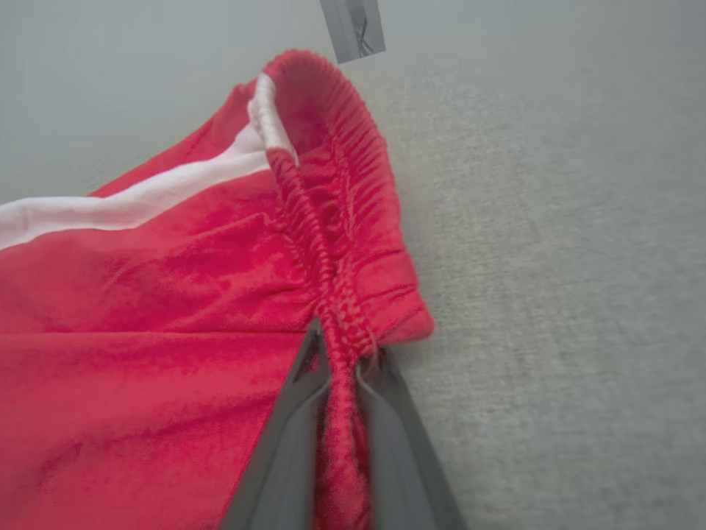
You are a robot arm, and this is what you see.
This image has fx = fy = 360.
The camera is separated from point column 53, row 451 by 8.7 cm.
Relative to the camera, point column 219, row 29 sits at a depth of 50.0 cm.
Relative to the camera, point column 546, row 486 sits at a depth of 6.8 cm.
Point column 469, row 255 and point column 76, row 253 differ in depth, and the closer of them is point column 469, row 255.
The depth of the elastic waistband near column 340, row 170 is 11.4 cm.
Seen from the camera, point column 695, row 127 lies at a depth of 12.3 cm.
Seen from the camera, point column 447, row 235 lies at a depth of 11.6 cm.
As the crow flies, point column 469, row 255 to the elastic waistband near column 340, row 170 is 4.7 cm.
